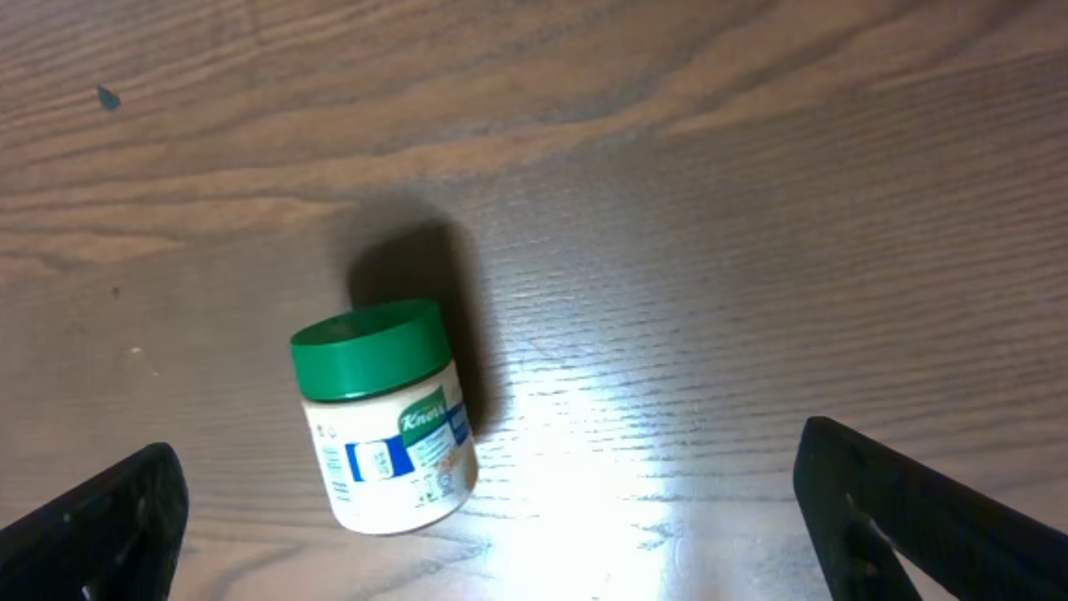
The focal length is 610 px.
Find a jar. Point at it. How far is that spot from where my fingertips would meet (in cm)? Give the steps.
Where the fingertips would meet: at (473, 485), depth: about 9.5 cm
Jar: at (385, 420), depth: about 23.0 cm
Ahead = object depth - fingertip depth = 23.0 - 9.5 = 13.5 cm
Right of the fingertips: about -3.4 cm
Down from the fingertips: about 2.5 cm
Straight-line distance = sqrt(ahead^2 + right^2 + down^2) = sqrt(13.5^2 + (-3.4)^2 + 2.5^2) = 14.1 cm
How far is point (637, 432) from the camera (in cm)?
27.0
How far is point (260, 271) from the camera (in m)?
0.309
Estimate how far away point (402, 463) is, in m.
0.231
